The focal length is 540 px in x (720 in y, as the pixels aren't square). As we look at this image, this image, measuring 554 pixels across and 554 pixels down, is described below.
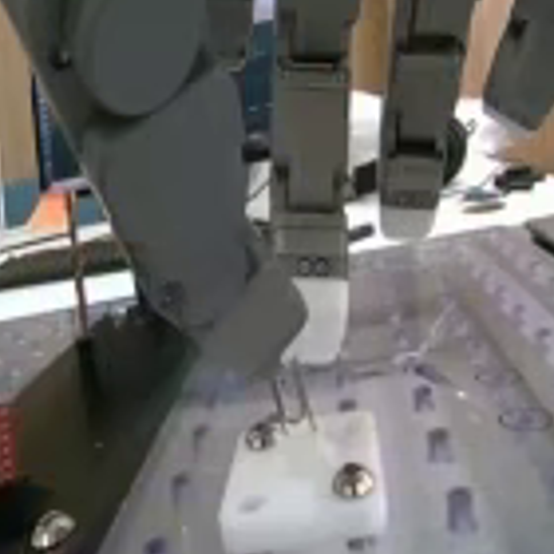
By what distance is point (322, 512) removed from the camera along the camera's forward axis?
0.127 meters

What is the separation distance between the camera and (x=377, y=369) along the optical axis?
200 millimetres

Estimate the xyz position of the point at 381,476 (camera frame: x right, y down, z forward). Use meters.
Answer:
(0.026, 0.037, 0.132)

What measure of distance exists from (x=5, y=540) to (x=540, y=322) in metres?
0.186

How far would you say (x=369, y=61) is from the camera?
2.525 metres

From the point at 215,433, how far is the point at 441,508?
82 mm

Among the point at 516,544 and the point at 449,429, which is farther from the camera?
the point at 449,429

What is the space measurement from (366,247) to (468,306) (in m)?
0.425

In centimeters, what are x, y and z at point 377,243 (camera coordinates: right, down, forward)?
(12.5, -3.2, 66.5)

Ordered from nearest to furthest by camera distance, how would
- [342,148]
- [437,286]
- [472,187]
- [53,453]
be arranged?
[342,148] < [53,453] < [437,286] < [472,187]

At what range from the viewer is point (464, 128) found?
0.932 meters

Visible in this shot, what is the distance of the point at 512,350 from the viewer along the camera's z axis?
7.56 inches

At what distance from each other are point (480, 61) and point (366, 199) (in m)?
1.667

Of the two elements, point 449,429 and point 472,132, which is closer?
point 449,429

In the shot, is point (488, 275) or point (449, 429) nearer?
point (449, 429)

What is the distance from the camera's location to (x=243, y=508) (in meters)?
0.133

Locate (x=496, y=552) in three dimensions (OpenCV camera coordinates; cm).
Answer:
(4.7, 4.4, 11.4)

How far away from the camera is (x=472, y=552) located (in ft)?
0.378

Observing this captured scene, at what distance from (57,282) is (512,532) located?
0.818 m

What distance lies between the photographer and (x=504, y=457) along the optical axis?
0.140m

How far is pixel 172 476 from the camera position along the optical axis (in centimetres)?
16.7

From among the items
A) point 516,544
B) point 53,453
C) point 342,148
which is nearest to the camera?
point 516,544

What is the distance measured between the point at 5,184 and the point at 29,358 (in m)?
2.723
